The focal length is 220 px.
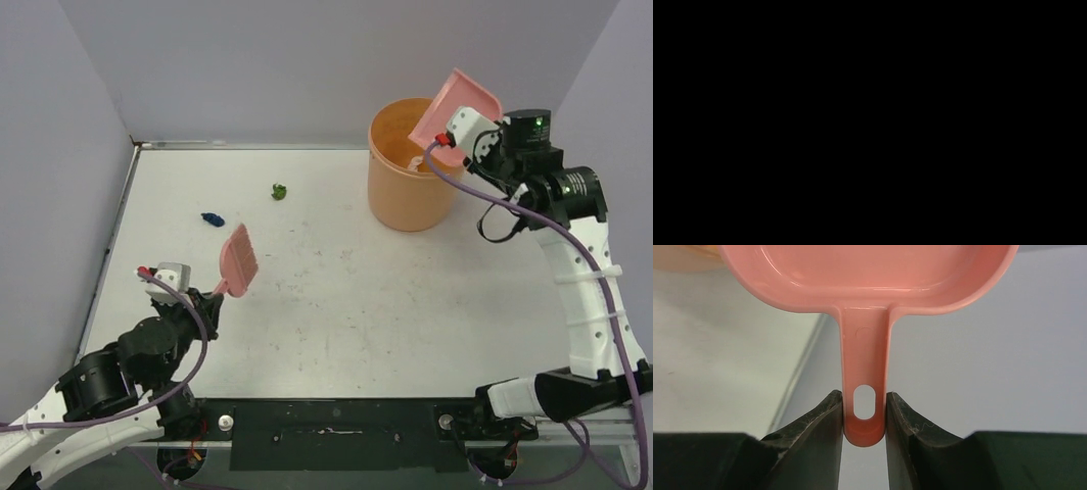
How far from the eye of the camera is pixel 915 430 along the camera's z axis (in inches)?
3.12

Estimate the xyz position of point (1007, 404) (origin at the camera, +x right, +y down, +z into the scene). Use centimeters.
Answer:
(21.5, 5.9, 34.2)

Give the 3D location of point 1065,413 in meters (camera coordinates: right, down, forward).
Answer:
(0.272, 0.064, 0.303)

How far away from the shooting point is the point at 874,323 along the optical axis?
0.111 metres

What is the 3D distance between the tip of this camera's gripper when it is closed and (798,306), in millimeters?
70

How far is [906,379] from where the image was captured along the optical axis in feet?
1.469

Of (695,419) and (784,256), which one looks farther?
(695,419)

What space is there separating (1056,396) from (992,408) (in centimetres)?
8.4

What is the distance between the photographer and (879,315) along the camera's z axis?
11.0 cm

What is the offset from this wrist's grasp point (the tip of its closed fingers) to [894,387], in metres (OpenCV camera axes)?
(0.057, 0.025, 0.304)

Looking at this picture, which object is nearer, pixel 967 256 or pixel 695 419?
pixel 967 256

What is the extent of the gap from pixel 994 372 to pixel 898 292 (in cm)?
31.4

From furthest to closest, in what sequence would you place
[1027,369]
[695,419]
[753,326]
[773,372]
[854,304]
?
1. [773,372]
2. [753,326]
3. [695,419]
4. [1027,369]
5. [854,304]

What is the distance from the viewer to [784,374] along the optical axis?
0.537 m

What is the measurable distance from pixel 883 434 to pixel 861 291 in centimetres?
8.5

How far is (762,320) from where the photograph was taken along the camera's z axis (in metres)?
0.474

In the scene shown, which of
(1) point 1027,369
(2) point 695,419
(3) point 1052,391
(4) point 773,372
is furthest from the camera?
(4) point 773,372

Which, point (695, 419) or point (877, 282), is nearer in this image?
point (877, 282)

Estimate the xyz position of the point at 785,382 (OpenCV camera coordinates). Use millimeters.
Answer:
(-202, 38, 542)

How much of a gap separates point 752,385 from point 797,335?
0.159 metres

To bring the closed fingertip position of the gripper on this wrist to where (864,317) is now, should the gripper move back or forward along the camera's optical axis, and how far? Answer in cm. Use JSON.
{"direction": "back", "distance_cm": 3.9}

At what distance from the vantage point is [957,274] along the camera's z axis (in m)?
0.119

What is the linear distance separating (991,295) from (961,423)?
253 mm

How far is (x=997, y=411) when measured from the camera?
34.5cm

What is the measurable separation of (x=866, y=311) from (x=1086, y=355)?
1.232ft

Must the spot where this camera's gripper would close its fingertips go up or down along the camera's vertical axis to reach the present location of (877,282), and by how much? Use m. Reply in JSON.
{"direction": "up", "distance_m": 0.067}

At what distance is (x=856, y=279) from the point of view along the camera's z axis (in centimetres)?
12.6
